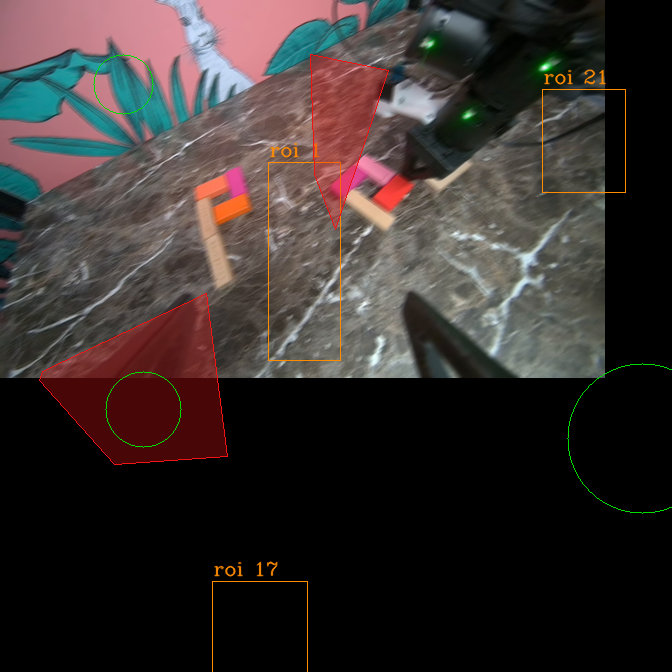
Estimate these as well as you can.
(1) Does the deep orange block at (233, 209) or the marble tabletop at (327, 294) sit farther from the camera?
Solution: the deep orange block
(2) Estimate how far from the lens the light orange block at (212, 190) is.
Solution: 0.383 m
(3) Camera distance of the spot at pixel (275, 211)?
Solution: 0.358 m
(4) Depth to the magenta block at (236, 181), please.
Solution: 0.384 m
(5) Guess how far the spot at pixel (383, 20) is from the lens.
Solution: 0.658 m
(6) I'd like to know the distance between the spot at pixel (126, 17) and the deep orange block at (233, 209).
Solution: 0.402 m
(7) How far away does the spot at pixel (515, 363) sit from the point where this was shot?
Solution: 0.219 m
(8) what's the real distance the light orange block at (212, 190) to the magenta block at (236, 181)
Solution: 0.045 m
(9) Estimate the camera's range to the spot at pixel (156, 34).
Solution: 0.437 m
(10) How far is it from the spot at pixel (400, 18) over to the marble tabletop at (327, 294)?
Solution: 0.751 m
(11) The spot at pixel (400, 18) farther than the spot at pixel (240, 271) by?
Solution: 0.325 m
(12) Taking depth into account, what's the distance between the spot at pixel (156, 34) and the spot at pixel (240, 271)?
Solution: 0.475 m
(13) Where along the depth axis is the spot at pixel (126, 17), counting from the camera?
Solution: 0.401 m
